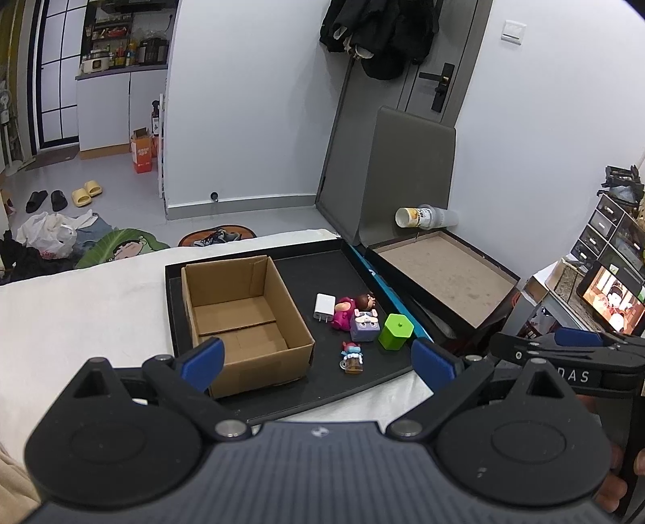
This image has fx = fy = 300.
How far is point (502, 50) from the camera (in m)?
0.660
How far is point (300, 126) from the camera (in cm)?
152.0
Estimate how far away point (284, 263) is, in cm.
66.0
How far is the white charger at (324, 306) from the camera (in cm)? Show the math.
True size ≈ 5.5 cm
Edge pixels: (322, 321), (327, 294)
Size in the image = √((327 - 322)² + (321 - 294)²) = 27 px
Distance = focal length · true size / size in the image = 300 · 5.5 / 27 = 61.1 cm
